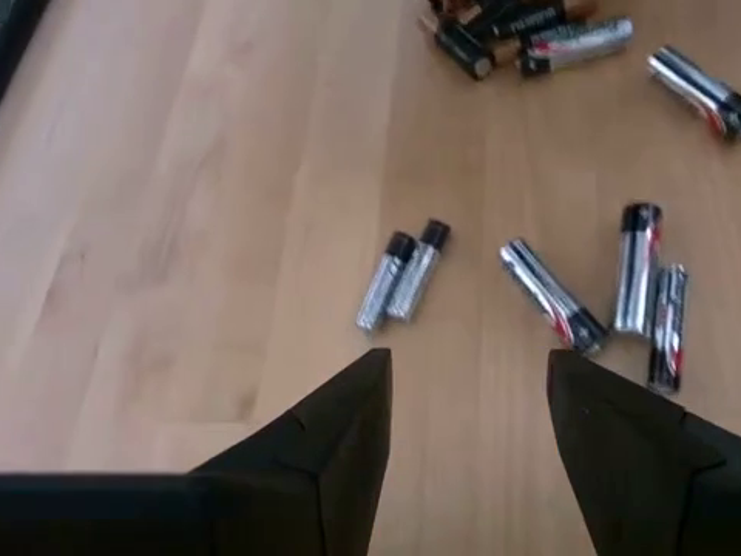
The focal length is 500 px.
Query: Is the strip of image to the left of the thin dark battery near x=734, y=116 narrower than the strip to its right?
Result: No.
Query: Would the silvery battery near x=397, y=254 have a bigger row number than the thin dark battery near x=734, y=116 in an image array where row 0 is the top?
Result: Yes.
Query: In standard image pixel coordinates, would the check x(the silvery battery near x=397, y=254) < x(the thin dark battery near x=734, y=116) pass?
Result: Yes.
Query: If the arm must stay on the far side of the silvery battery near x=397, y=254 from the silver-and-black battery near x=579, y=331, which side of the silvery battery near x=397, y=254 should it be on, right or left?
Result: Left.
